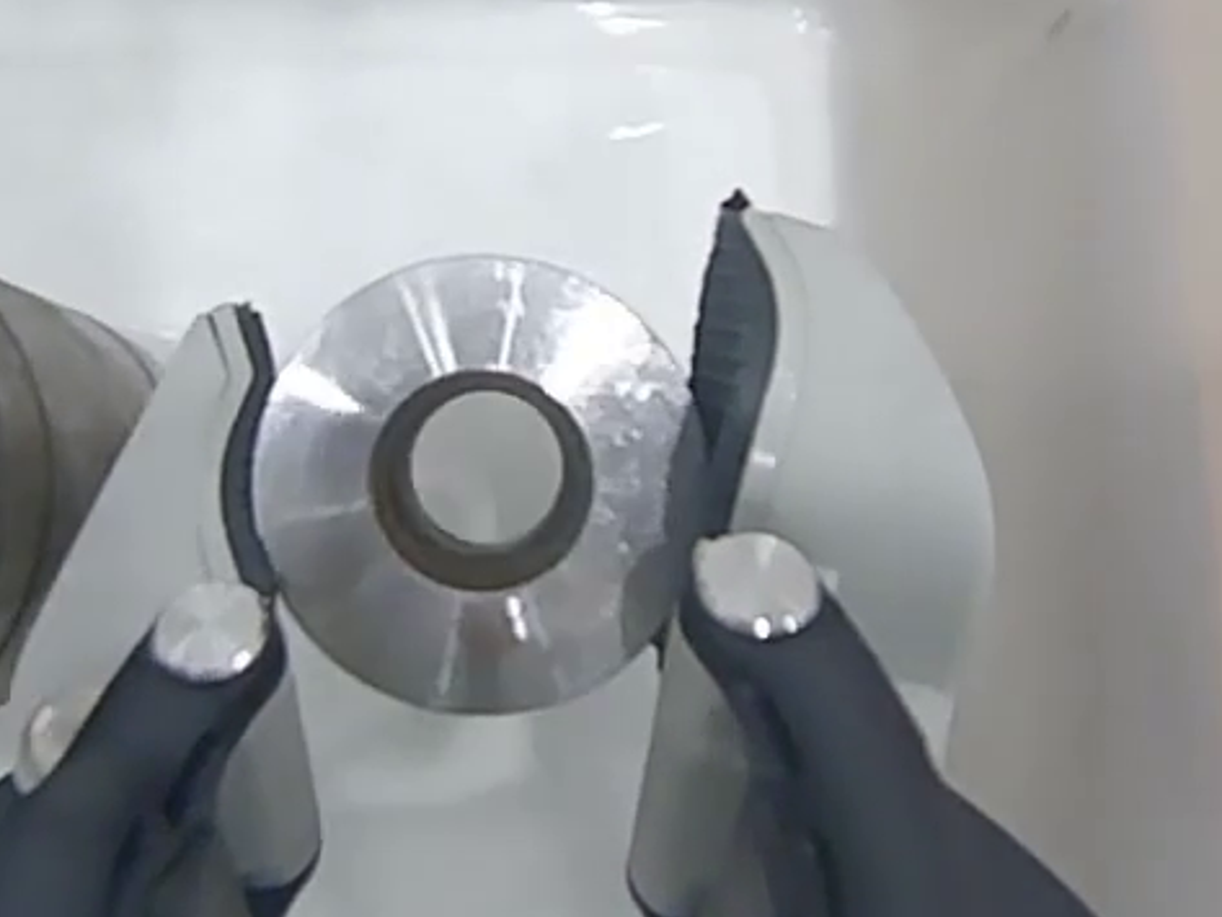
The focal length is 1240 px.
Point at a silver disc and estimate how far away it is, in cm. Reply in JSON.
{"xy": [471, 481], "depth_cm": 11.3}
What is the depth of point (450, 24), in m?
0.177
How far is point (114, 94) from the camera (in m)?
0.175
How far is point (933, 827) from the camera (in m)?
0.075
